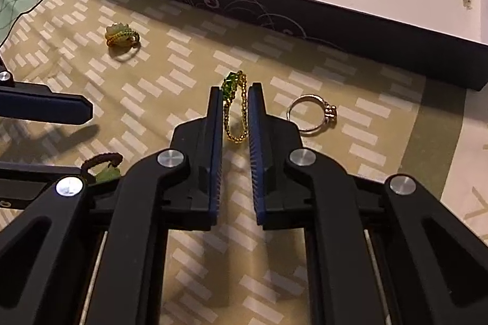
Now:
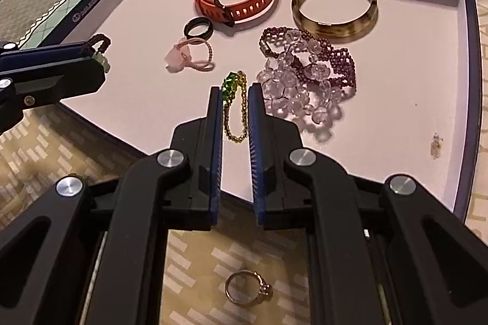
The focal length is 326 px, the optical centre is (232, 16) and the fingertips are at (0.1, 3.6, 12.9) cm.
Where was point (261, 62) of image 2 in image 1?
out of view
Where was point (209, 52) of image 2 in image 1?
out of view
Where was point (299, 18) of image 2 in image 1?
out of view
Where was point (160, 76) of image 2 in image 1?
out of view
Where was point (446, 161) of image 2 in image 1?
[477, 13]
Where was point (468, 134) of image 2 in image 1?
out of view
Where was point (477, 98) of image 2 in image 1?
out of view
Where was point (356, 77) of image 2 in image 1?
out of view
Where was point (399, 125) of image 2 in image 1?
out of view
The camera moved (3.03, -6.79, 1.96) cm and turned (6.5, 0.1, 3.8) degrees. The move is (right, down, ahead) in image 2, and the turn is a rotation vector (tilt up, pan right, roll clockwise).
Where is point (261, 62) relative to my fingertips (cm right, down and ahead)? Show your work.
In image 1: out of view, so can't triangulate
Depth by eye ≈ 21.0 cm
Right of the camera = (x - centre x) * depth / focal length = (261 - 232) * 21.0 / 326 = 1.9 cm
Down from the camera = (y - centre y) * depth / focal length = (62 - 16) * 21.0 / 326 = 3.0 cm
From the fingertips = (right, down, depth) - fingertips = (1.9, 3.0, 21.0) - (0.1, 3.6, 12.9) = (1.8, -0.6, 8.1) cm
Is that point where the fingertips would close? no
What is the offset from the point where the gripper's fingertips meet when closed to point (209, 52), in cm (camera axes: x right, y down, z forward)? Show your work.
In image 1: out of view, so can't triangulate
Depth by eye ≈ 21.5 cm
Right of the camera = (x - centre x) * depth / focal length = (209 - 232) * 21.5 / 326 = -1.5 cm
Down from the camera = (y - centre y) * depth / focal length = (52 - 16) * 21.5 / 326 = 2.4 cm
From the fingertips = (right, down, depth) - fingertips = (-1.5, 2.4, 21.5) - (0.1, 3.6, 12.9) = (-1.6, -1.2, 8.6) cm
Is that point where the fingertips would close? no
